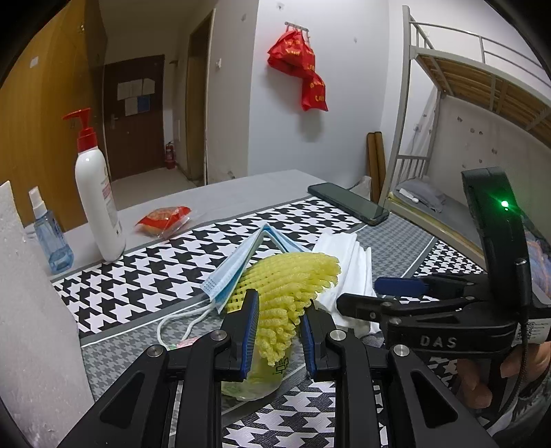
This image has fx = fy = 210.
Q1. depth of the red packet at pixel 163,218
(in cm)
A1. Somewhere near 27.4 cm.

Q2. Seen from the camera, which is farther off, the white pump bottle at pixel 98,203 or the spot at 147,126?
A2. The spot at 147,126 is deeper.

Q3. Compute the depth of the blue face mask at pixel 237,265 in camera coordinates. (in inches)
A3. Depth: 6.9 in.

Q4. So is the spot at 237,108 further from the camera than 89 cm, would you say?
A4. Yes.

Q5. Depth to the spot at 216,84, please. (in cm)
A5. Somewhere near 133.7 cm.

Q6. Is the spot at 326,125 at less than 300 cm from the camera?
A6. Yes.

